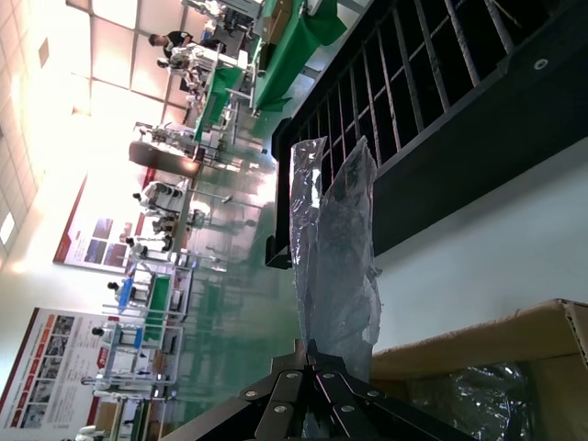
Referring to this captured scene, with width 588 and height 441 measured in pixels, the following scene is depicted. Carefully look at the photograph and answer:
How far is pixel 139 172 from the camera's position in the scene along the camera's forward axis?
7.510 metres

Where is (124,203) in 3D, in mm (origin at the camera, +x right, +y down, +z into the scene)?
(-3375, -311, 7253)

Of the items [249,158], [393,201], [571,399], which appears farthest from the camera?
[249,158]

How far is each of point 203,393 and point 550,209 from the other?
4.708 meters

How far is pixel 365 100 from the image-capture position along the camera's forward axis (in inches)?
23.37

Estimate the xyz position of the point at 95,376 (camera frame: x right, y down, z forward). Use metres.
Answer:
(-3.389, 2.713, 6.154)

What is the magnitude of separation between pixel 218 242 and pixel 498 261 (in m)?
5.270

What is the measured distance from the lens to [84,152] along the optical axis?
23.833 feet

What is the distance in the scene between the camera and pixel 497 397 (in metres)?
0.377

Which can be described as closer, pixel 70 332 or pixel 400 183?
pixel 400 183

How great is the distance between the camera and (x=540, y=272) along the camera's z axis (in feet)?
1.260

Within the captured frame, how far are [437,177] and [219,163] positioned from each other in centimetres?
646.9

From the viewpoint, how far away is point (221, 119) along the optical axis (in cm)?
627.6

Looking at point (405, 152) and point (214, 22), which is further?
point (214, 22)

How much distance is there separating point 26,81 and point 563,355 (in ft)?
23.239

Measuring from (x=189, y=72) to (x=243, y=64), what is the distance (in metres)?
0.994

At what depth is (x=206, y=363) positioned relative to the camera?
181.80 inches

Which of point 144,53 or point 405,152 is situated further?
point 144,53

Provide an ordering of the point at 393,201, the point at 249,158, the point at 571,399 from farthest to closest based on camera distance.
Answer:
the point at 249,158, the point at 393,201, the point at 571,399

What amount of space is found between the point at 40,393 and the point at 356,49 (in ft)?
24.182

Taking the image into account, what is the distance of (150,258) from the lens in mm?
6385

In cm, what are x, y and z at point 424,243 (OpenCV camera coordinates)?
(20.2, 3.8, 55.0)

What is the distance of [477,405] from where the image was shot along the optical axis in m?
0.393
